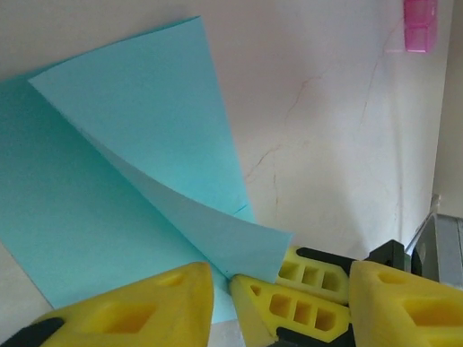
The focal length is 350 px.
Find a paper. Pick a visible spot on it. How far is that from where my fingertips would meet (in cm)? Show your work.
Where the fingertips would meet: pixel (280, 279), depth ≈ 9.4 cm
Paper: pixel (86, 229), depth ≈ 12.6 cm
Ahead = object depth - fingertip depth = 12.6 - 9.4 = 3.2 cm
Right of the fingertips ≈ -7.0 cm
Down from the fingertips ≈ -0.5 cm
Distance = √(ahead² + right² + down²) = √(3.2² + (-7.0)² + (-0.5)²) = 7.7 cm
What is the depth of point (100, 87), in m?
0.123
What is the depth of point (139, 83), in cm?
13.4
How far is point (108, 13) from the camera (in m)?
0.120
